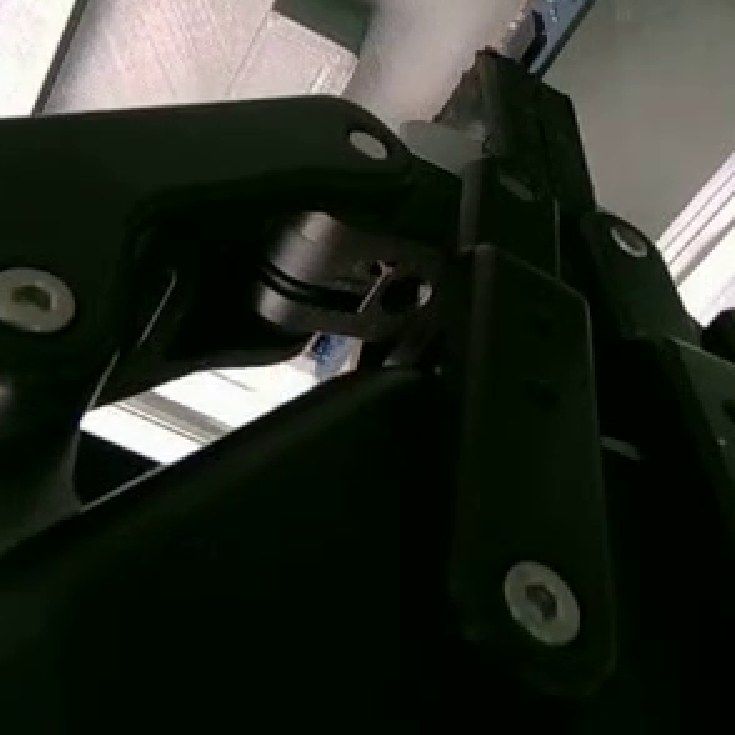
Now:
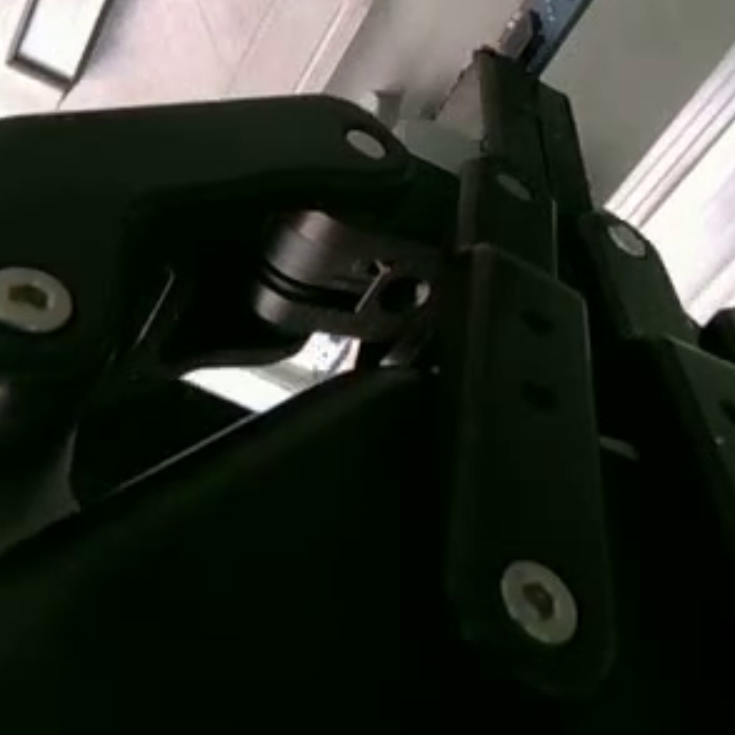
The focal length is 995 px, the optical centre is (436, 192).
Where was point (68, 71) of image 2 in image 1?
hidden
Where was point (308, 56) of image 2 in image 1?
hidden
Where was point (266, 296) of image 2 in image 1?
on the gripper
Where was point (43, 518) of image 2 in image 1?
on the gripper
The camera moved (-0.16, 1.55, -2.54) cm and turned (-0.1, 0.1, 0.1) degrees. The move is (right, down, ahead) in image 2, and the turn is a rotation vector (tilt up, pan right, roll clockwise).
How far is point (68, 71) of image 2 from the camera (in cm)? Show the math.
Same point in image 1: hidden, so can't triangulate
Depth ≈ 21.2 cm
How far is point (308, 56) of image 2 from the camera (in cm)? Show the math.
Same point in image 1: hidden, so can't triangulate
Depth ≈ 20.6 cm
